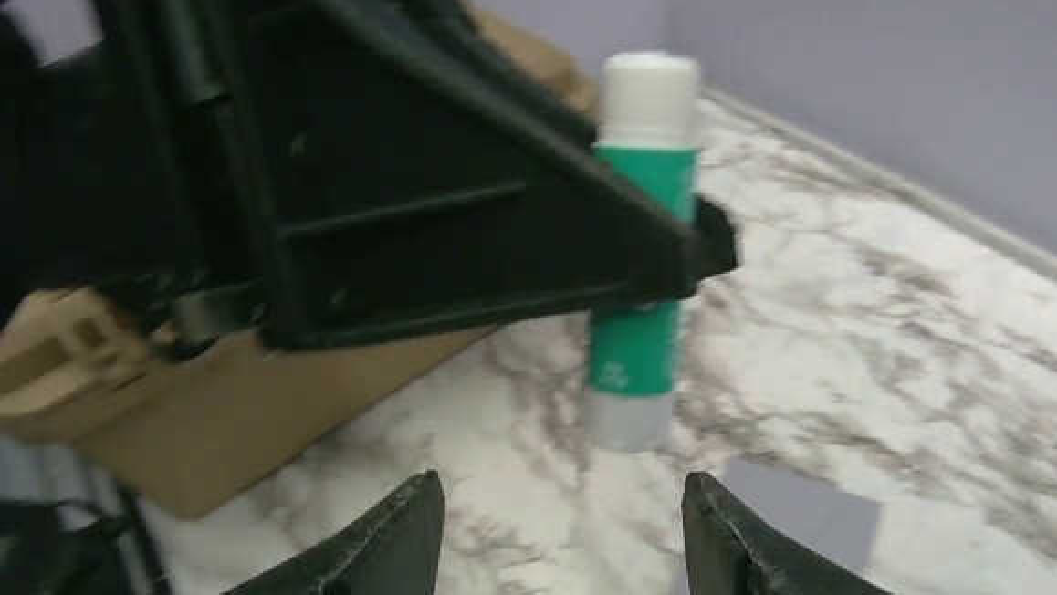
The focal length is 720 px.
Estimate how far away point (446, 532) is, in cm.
53.2
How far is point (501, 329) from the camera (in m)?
0.648
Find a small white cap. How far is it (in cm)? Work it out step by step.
Location: (647, 88)
Edge pixels: (648, 146), (653, 51)
Span in pixels = √((653 − 648)² + (146 − 51)²) = 95 px
Physical span ≈ 1.7 cm
Distance from the camera = focal length × physical span / span in pixels = 720 × 1.7 / 95 = 12.9 cm
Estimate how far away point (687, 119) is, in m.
0.129
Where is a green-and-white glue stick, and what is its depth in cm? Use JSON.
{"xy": [647, 143], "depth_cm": 12.8}
